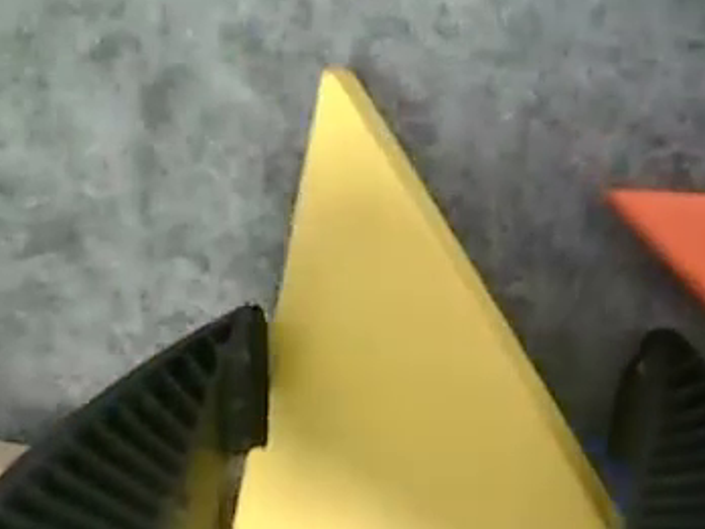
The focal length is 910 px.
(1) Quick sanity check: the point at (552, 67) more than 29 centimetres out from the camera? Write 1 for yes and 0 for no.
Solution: 0
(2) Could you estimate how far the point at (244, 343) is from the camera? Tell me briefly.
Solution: Roughly 11.6 centimetres from the viewpoint.
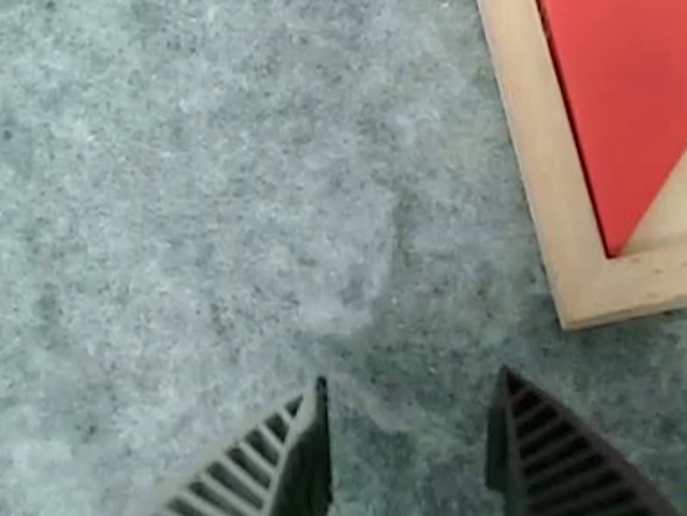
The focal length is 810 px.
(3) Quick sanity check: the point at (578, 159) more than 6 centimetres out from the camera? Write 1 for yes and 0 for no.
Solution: 1
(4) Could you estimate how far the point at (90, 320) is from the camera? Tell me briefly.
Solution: Roughly 14.7 centimetres from the viewpoint.
